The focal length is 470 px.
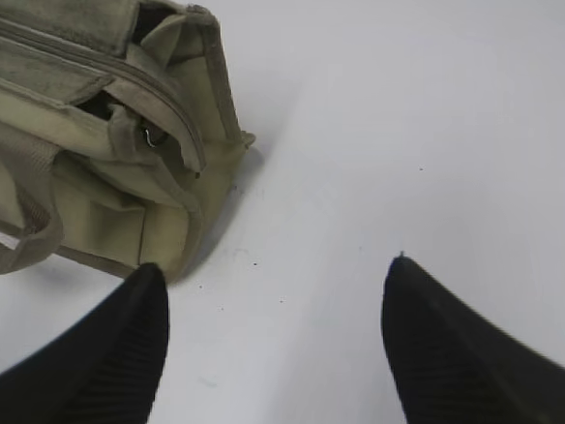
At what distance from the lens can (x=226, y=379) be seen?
0.334m

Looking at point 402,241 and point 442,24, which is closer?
point 402,241

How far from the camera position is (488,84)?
0.445 metres

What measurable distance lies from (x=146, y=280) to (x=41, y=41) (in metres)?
0.219

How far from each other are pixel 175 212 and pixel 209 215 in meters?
0.035

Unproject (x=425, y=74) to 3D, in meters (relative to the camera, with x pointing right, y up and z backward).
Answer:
(0.136, 0.132, -0.454)

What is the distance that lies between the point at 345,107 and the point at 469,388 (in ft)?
1.267

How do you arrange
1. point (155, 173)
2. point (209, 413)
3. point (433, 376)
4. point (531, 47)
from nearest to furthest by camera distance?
point (433, 376), point (155, 173), point (209, 413), point (531, 47)

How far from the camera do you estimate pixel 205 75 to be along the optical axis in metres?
0.319

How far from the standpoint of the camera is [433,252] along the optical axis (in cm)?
37.2

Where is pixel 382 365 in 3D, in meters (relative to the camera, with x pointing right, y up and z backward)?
(0.070, -0.107, -0.336)

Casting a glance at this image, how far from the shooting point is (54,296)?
1.191 feet

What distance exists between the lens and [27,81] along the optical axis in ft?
0.799

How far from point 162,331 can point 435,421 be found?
6.3 cm

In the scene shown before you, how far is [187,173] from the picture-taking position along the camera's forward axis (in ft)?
1.071

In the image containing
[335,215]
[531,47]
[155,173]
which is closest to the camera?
[155,173]

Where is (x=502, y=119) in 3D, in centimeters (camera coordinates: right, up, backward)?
(19.7, 8.3, -42.7)

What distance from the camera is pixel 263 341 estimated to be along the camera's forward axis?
1.132 feet

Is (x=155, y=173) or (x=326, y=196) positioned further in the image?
(x=326, y=196)

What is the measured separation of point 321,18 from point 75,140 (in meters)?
0.339

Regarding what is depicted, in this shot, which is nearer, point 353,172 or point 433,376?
point 433,376

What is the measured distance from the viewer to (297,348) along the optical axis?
0.343m

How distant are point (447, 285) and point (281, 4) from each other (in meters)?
0.334
